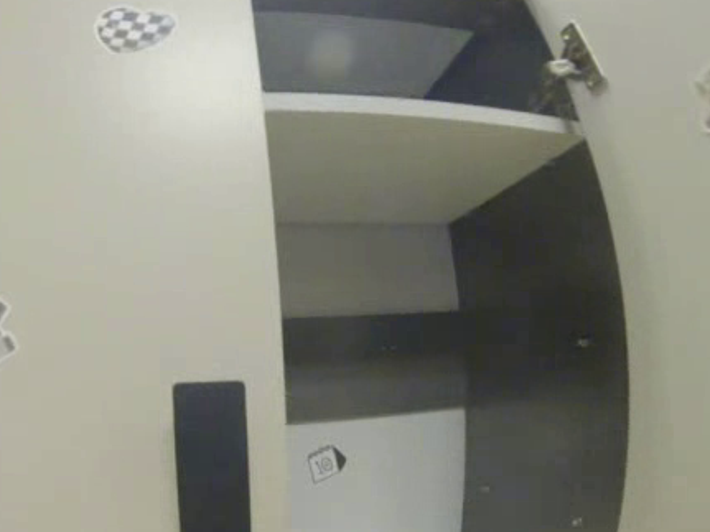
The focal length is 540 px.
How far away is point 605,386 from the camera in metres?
0.355

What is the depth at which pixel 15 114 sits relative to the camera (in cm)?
24.1

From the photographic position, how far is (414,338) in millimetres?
530

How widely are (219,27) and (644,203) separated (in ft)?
0.976

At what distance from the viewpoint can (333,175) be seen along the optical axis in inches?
16.29

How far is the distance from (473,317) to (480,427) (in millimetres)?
127

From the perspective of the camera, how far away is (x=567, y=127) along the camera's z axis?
1.205 feet

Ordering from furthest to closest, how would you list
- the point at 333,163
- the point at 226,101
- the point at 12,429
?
the point at 333,163
the point at 226,101
the point at 12,429

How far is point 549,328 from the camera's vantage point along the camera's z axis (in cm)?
42.4

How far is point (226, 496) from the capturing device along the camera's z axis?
0.193 meters

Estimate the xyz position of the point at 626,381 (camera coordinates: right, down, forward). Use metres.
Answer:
(0.200, 0.084, 0.334)

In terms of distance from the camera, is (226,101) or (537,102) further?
(537,102)

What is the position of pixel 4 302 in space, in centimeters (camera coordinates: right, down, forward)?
(-17.0, 1.8, 21.5)

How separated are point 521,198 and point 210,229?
30.4cm

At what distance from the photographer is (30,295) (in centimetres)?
22.0

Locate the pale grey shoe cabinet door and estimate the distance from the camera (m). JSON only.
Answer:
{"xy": [55, 338], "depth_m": 0.219}

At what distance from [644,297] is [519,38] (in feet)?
0.870
